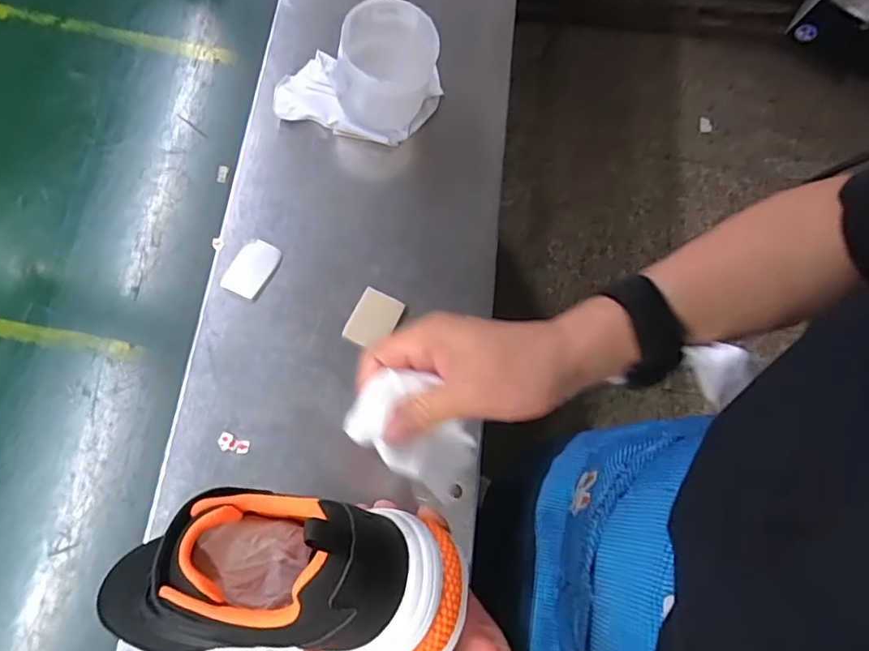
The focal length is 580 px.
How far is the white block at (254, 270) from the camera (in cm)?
54.1
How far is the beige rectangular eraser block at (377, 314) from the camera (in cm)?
53.7
